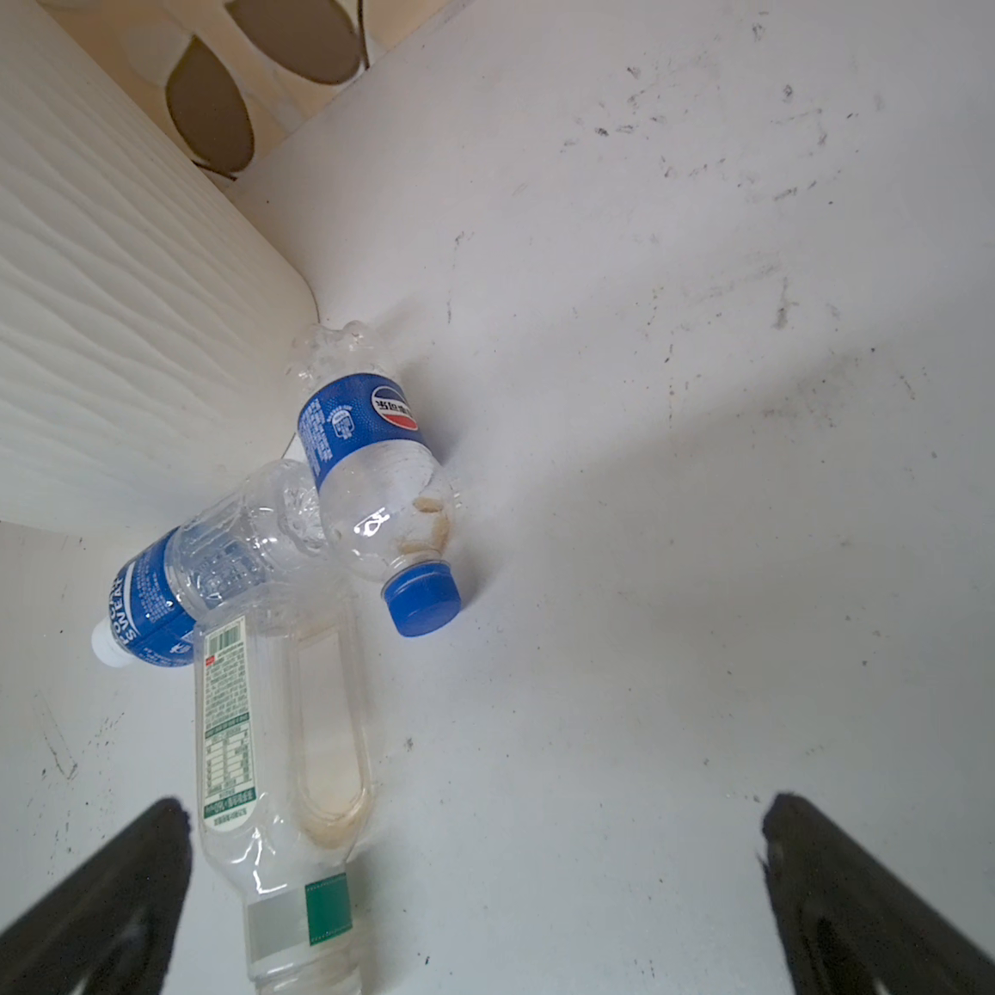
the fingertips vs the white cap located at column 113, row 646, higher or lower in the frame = lower
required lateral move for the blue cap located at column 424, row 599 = left
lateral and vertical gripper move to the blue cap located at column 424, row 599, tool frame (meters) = left by 0.022, down by 0.053
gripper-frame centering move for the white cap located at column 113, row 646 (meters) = left by 0.209, down by 0.127
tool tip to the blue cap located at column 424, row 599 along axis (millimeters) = 137
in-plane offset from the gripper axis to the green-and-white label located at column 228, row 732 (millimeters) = left by 103, down by 98
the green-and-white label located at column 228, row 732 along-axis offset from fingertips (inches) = 4.4
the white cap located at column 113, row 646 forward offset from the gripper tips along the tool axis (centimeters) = 19.9
